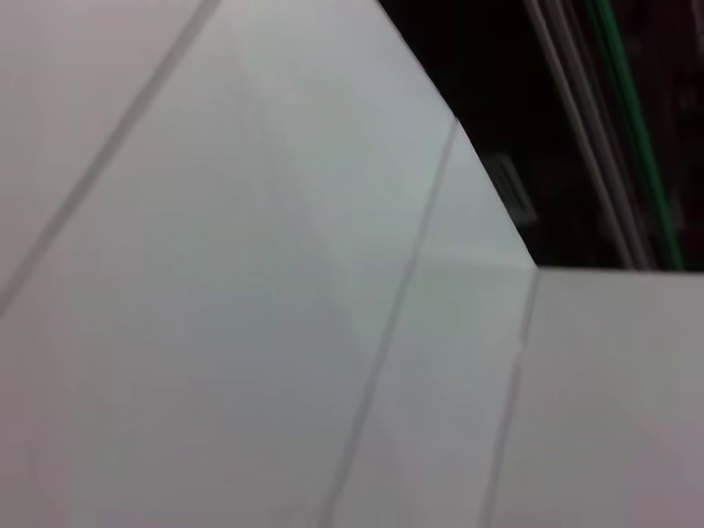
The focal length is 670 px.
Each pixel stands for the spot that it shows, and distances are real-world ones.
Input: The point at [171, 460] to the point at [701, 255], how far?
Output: ~137.8 in
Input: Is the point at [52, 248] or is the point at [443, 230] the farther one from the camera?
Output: the point at [443, 230]
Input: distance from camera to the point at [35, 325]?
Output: ~18.6 in
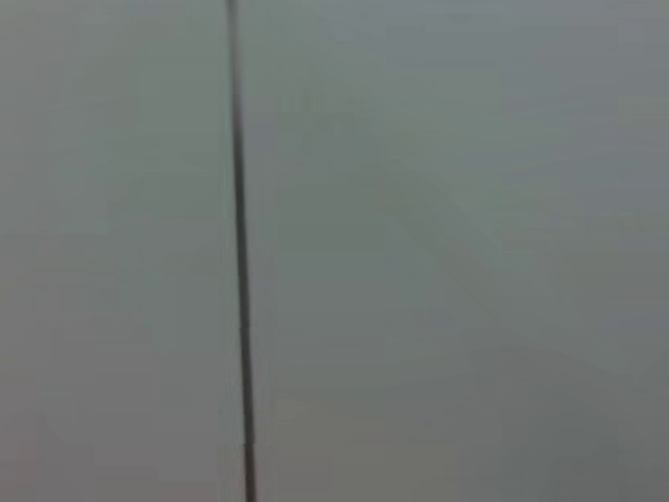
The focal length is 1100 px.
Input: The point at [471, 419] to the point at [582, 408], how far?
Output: ~2.2 in
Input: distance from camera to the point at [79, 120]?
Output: ~18.3 in
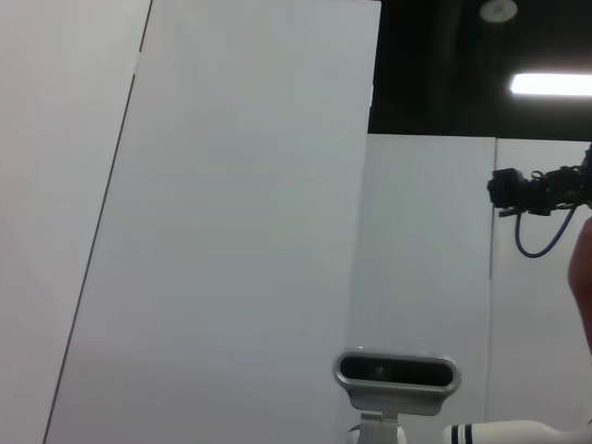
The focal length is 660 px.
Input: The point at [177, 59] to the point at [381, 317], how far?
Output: ~33.8 in
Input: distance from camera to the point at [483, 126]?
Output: ~175.4 in
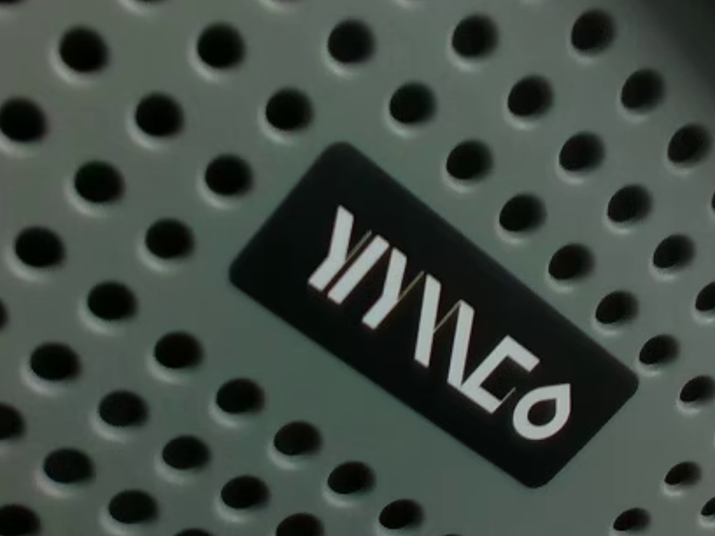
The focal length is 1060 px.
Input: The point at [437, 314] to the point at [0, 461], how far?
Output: ~2.2 in
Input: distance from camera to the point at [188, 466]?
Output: ~5.4 in
